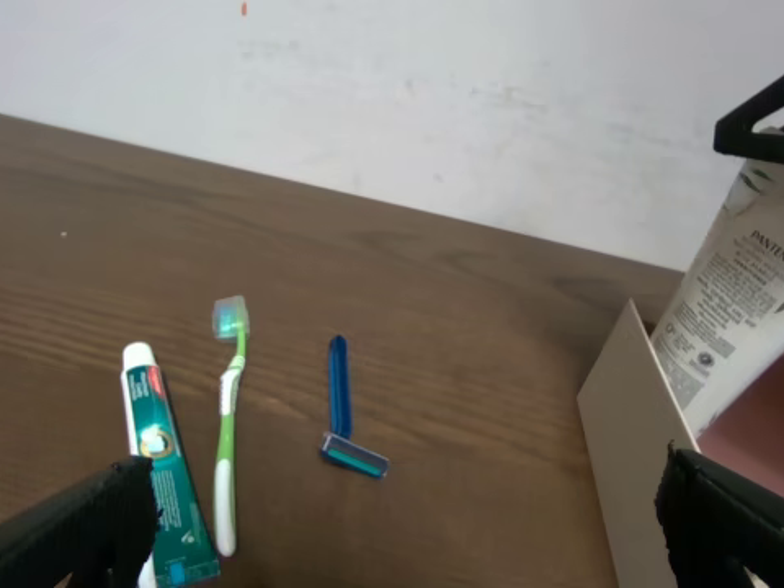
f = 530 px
> How far are the fingers' ends from the green toothbrush located at (227,312)? (Unit: inches) Tell me briefly.
Looks like 11.8 inches.
> left/right + up/down from the gripper's centerline to the teal Colgate toothpaste tube located at (185,562)
(Unit: inches) Tell me briefly.
Translate 3.7 inches to the left and 5.3 inches down.
> How much reach is still needed along the approach axis to get level with the teal Colgate toothpaste tube located at (185,562)? (Unit: inches) Tell me briefly.
Approx. 3.3 inches.
